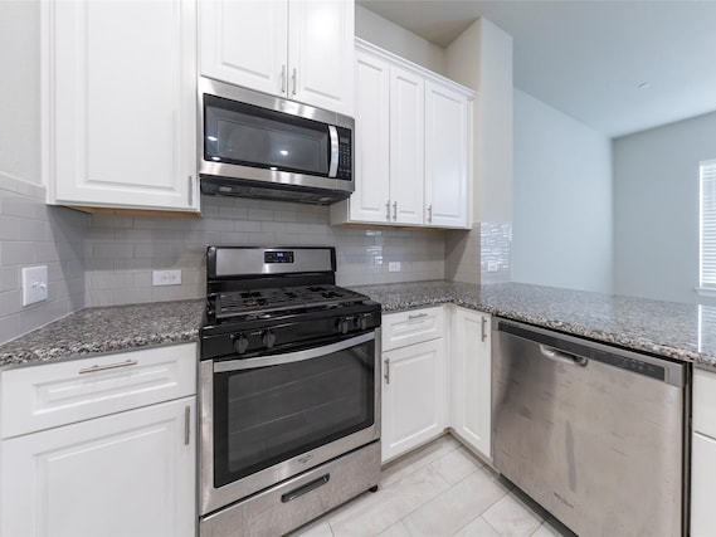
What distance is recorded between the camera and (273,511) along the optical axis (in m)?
1.20

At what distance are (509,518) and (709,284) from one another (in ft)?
14.1

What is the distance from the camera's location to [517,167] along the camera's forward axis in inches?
124

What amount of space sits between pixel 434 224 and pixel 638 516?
5.47 ft

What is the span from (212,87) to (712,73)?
437 centimetres

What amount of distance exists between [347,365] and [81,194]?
1244 millimetres

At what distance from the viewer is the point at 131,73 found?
1205 millimetres

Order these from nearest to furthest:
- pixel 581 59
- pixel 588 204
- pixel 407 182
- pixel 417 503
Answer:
pixel 417 503 < pixel 407 182 < pixel 581 59 < pixel 588 204

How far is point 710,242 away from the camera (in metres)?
3.55

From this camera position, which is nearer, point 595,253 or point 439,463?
point 439,463

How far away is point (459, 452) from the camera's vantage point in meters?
1.80

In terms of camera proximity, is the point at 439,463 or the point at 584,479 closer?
the point at 584,479

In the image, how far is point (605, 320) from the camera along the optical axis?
3.90ft

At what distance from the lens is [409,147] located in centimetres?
202

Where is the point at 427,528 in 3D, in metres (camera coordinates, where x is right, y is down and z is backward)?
(0.31, 1.14, -1.32)

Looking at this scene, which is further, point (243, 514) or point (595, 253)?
point (595, 253)

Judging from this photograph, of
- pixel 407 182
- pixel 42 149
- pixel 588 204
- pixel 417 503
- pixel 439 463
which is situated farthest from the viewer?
pixel 588 204

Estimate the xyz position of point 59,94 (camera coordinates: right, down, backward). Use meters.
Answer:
(-1.07, -0.63, -1.10)

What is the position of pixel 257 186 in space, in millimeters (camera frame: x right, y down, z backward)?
(-477, -391, -1444)

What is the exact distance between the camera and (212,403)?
1.07m

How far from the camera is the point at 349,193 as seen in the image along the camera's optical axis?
164 cm

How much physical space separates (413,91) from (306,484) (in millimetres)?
2309

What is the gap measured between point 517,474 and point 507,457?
0.08 m
